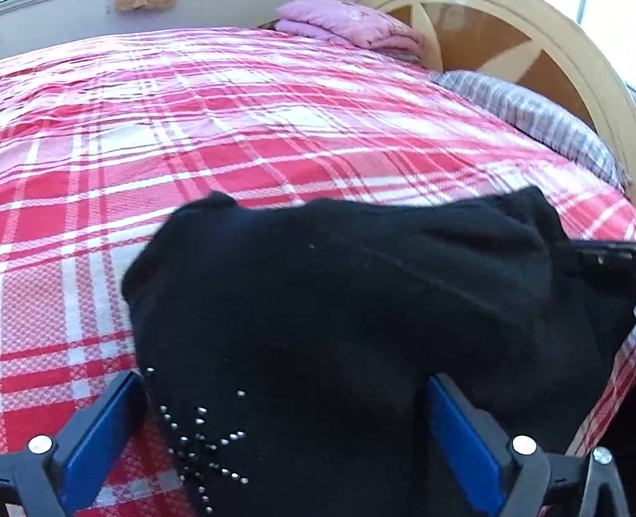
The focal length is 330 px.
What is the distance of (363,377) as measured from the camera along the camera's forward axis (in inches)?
3.89

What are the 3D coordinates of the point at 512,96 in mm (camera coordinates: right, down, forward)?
(547, -449, 720)

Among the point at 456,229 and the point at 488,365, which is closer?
the point at 488,365

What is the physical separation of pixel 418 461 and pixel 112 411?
9.9 cm

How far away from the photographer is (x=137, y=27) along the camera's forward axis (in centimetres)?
146.3

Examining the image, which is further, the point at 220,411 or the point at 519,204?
the point at 519,204

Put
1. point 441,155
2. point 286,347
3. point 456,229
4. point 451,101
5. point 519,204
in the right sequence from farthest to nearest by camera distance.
point 451,101, point 441,155, point 519,204, point 456,229, point 286,347

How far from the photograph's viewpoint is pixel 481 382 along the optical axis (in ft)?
0.371

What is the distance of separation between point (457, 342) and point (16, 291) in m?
0.186

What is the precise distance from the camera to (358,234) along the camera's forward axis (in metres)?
0.122

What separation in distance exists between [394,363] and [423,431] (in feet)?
0.088

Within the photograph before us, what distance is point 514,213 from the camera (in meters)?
0.188

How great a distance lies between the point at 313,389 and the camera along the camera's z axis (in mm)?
95

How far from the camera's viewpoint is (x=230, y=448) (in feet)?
0.264

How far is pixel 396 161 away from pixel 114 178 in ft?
0.710

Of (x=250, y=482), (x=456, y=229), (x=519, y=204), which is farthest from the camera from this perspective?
(x=519, y=204)

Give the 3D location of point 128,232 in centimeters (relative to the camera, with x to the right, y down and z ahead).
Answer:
(-9.3, -1.4, 14.4)

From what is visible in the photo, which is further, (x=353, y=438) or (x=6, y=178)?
(x=6, y=178)

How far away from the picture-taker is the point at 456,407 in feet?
0.280

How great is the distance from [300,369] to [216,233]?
0.056 meters

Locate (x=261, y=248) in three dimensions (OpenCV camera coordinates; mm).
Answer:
(-19, -4, 111)

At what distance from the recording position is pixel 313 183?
0.695 ft
